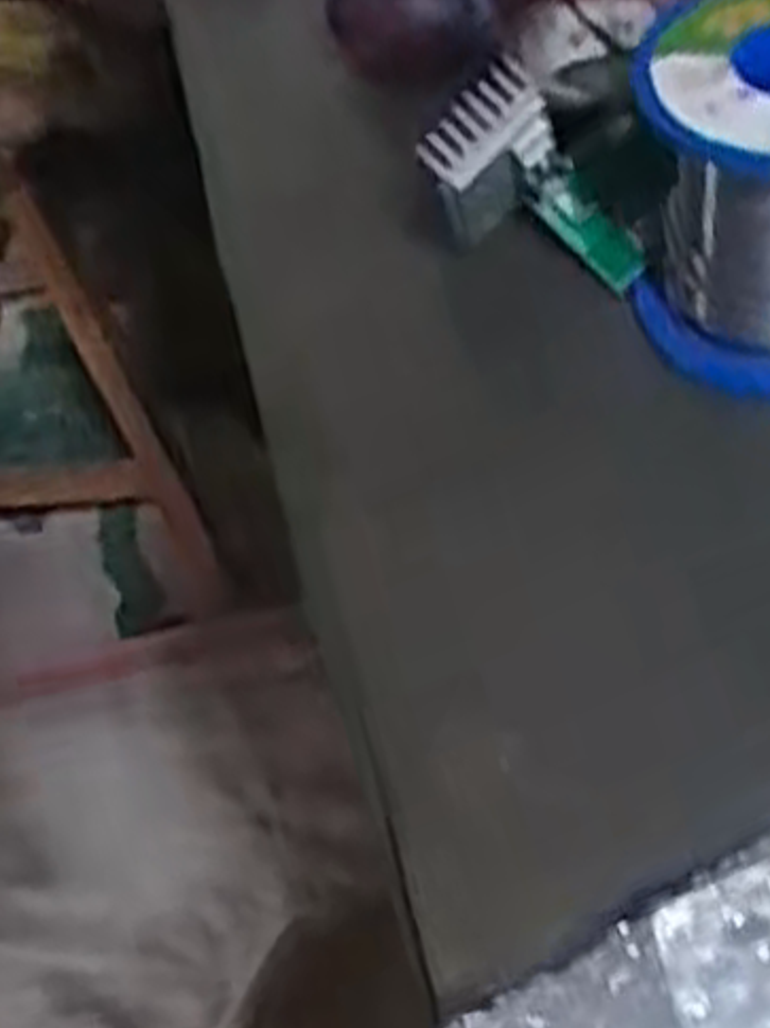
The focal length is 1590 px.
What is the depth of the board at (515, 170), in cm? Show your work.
Endpoints: (619, 53), (619, 296)
Actual size ≈ 5.8 cm
Apparent size = 296 - 53 = 243 px
Depth = focal length * actual size / apparent size = 1590 * 5.8 / 243 = 38.0 cm
